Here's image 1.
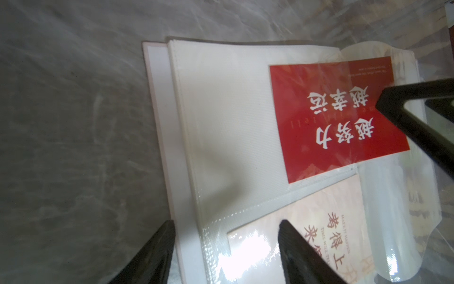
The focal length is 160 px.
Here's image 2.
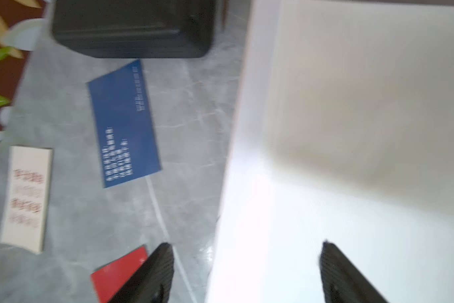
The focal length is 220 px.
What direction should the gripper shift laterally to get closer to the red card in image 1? Right.
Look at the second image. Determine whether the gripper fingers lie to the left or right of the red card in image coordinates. Right.
